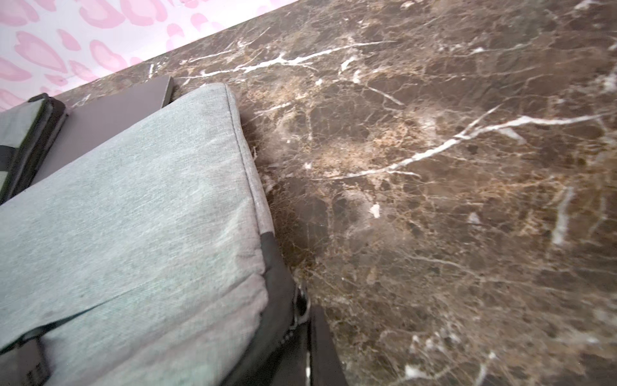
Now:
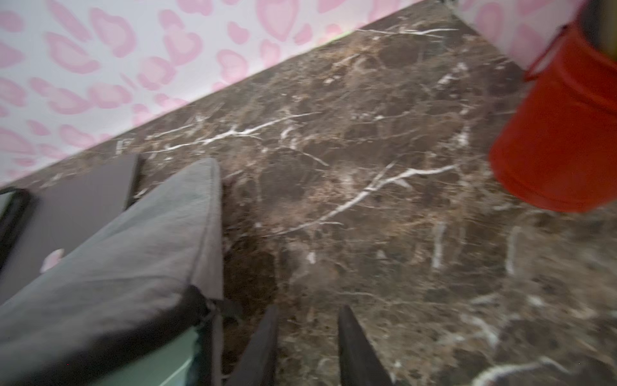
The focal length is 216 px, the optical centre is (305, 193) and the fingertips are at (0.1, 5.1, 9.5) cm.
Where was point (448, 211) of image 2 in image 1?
[581, 175]
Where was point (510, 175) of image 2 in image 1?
out of view
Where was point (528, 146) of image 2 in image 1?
out of view
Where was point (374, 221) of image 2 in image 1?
[466, 176]
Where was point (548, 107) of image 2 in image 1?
out of view
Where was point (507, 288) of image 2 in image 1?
out of view
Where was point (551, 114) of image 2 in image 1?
out of view
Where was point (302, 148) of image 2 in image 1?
[368, 82]
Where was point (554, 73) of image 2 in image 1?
out of view
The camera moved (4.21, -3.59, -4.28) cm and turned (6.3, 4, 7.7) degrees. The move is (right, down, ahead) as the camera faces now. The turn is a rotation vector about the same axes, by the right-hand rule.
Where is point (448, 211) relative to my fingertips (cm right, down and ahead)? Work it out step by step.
Match in image 1: (581, 175)
Lens distortion: small
Without the rotation = (581, 175) rotated by (-6.3, -4, -7.7) degrees = (539, 167)
Shift in x = 539 - 448 = 91 px
Pixels from centre = 539 - 305 = 234 px
Depth = (focal length · move right - pixels from centre · move ahead) / shift = (216 · 4.21 - 234 · (-4.28)) / 91 = (909.36 - (-1001.52)) / 91 = 1910.88 / 91 = 21.0 cm
Right of the camera ≈ 13.9 cm
Down from the camera ≈ 1.6 cm
From the fingertips = (right, down, depth) - fingertips = (13.9, 1.6, 21.0) - (0.1, 5.1, 9.5) = (13.8, -3.5, 11.5) cm
Would the fingertips close on that exact spot? no
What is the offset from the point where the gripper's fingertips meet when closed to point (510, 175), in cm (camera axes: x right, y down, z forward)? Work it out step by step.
Match in image 1: out of view, so can't triangulate
Estimated depth ≈ 19.3 cm
Right of the camera = (x - centre x) · depth / focal length = (510 - 305) · 19.3 / 216 = 18.3 cm
Down from the camera = (y - centre y) · depth / focal length = (175 - 193) · 19.3 / 216 = -1.6 cm
From the fingertips = (right, down, depth) - fingertips = (18.3, -1.6, 19.3) - (0.1, 5.1, 9.5) = (18.2, -6.7, 9.8) cm
Would the fingertips close on that exact spot? no
